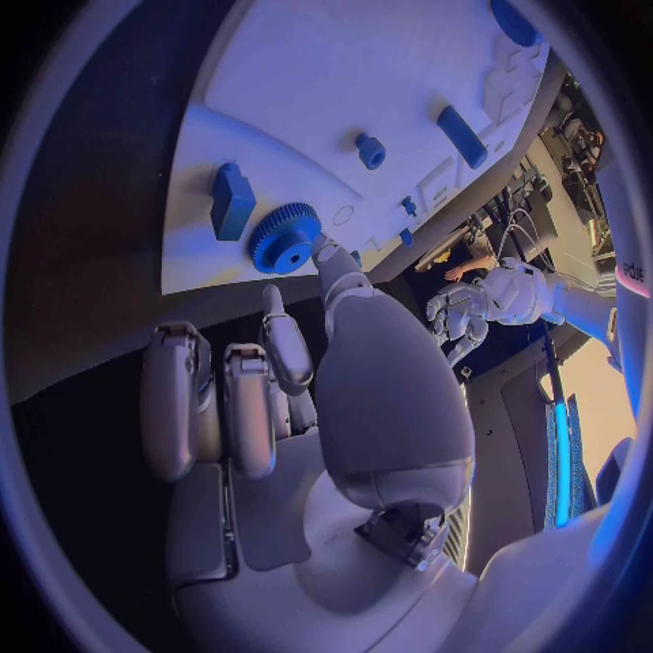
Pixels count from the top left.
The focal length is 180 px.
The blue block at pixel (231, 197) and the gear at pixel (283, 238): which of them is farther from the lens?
gear
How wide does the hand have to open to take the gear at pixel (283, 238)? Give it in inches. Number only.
2.2
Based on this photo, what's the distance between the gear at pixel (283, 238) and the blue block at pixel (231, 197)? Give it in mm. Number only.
63
